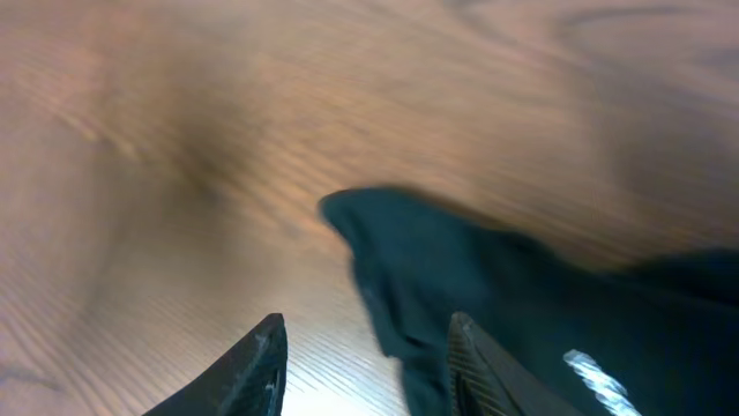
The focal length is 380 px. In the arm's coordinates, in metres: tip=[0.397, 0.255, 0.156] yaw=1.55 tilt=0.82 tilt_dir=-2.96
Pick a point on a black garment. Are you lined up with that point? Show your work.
Black garment: at (648, 317)
Spot straight below the gripper: (421, 349)
Gap right in the picture ≈ 0.136 m
Gap up in the picture ≈ 0.018 m
Picture right, in the arm's axes = (cos(yaw), sin(yaw)) = (cos(1.55), sin(1.55)) = (0.021, 1.000)
Picture up, in the arm's axes = (-sin(yaw), cos(yaw)) = (-1.000, 0.021)
Move = gap right × picture right + gap up × picture up = 0.136 × (0.021, 1.000) + 0.018 × (-1.000, 0.021) = (-0.015, 0.136) m
Goal = tip + move = (0.397, 0.255) + (-0.015, 0.136) = (0.382, 0.391) m
Length of the move = √((-0.015)² + 0.136²) = 0.137 m
Lined up (within 0.02 m)? 0.137 ≥ 0.02, so no
